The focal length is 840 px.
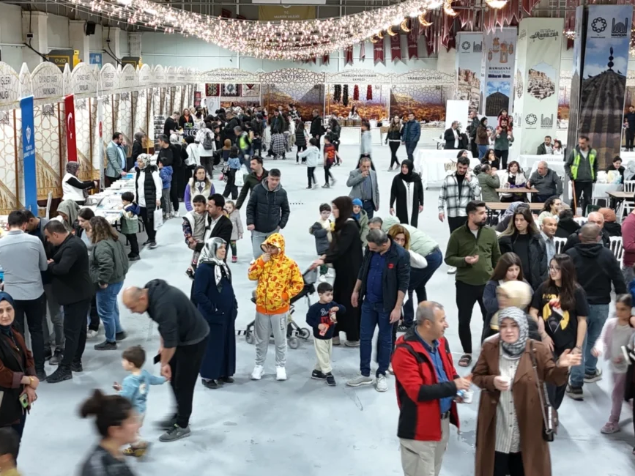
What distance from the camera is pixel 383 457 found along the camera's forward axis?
5.75 metres

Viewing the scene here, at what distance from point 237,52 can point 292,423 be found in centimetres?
3134

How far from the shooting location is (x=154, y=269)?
11032 mm

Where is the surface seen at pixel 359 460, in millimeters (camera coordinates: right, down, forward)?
(286, 1523, 5716)

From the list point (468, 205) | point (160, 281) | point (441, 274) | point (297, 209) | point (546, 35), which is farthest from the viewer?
point (546, 35)

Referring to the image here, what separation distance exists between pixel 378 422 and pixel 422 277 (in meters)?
1.68

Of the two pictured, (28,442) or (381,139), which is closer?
(28,442)

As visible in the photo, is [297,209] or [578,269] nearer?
[578,269]

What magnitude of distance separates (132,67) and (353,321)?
13.6 metres

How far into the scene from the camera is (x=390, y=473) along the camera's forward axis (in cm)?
552

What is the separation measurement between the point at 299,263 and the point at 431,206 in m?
5.99

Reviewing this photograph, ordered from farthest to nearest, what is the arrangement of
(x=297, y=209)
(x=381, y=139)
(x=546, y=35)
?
1. (x=381, y=139)
2. (x=546, y=35)
3. (x=297, y=209)

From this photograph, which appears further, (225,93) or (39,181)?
(225,93)

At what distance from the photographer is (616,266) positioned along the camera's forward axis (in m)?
6.25

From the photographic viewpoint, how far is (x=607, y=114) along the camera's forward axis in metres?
15.5

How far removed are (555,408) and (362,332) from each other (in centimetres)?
172

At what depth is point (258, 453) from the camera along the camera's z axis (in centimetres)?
582

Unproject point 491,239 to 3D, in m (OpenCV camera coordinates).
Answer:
(1.48, 0.01, 7.07)

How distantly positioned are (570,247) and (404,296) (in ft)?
4.83

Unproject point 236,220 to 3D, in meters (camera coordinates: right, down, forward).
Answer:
(-0.99, -0.22, 10.30)

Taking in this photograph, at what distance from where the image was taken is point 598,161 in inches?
624

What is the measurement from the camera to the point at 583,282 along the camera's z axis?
20.9 feet

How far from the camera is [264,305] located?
6865 mm
